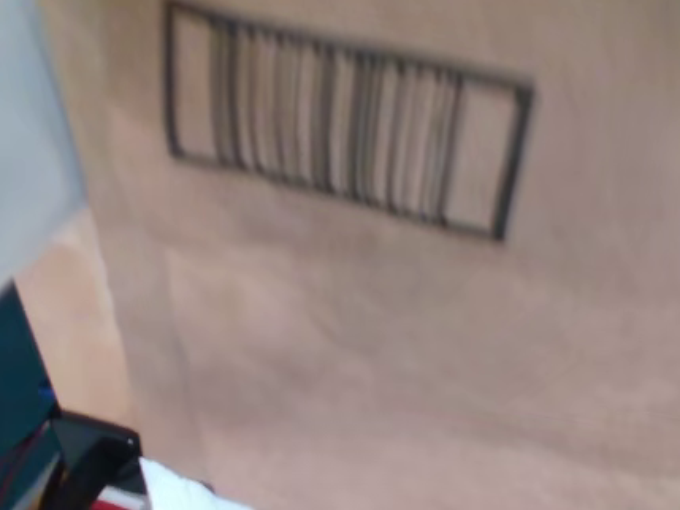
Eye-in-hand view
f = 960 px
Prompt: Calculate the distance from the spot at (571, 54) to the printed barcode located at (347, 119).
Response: 5.6 cm

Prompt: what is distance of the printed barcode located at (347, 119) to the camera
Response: 22.8 cm

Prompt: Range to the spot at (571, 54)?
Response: 19.8 cm

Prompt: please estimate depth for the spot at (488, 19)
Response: 20.0 cm

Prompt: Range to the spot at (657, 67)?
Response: 19.2 cm

